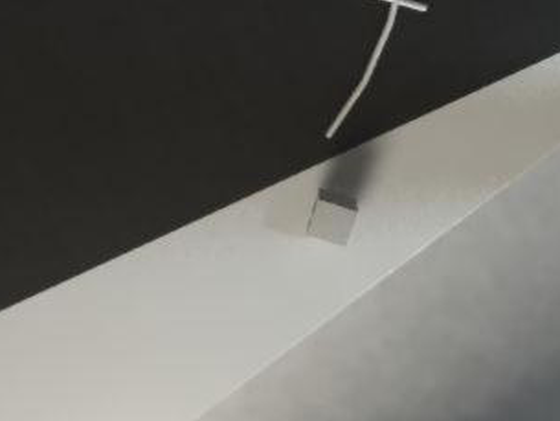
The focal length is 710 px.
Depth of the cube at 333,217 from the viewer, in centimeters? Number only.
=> 39.3
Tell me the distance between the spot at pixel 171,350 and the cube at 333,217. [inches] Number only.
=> 5.6
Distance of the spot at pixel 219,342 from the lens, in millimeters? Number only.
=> 448
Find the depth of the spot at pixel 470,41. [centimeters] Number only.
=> 38.0
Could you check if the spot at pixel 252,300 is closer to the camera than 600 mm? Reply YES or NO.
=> YES
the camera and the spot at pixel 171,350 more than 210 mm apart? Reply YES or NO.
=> YES
